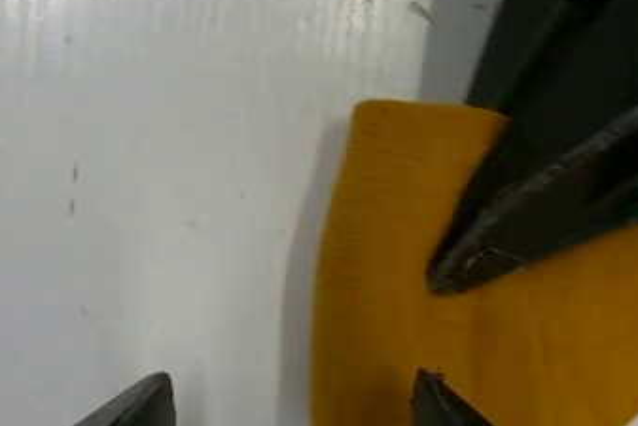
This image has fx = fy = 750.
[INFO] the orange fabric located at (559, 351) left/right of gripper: right
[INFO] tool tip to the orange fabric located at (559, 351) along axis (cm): 3
